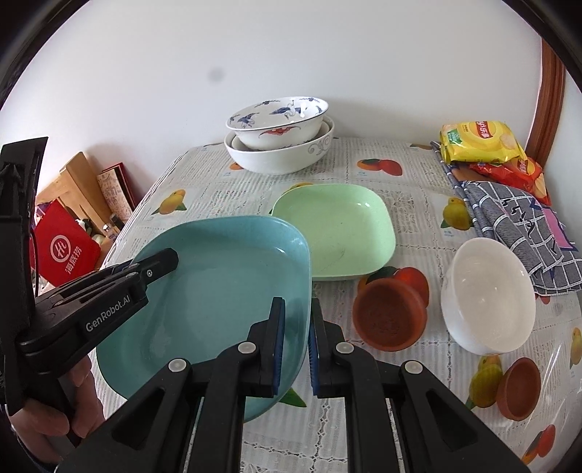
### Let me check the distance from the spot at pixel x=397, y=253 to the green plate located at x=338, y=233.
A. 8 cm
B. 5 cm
A

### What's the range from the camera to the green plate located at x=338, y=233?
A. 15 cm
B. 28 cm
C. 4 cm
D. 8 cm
B

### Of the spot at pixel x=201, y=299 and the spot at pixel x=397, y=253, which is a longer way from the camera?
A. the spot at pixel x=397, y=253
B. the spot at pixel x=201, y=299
A

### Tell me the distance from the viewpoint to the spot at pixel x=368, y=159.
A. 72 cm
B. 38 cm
B

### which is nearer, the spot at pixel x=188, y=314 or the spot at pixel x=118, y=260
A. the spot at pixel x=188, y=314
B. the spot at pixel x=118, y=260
A

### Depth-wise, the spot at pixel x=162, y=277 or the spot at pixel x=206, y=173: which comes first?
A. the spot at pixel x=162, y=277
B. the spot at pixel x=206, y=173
A

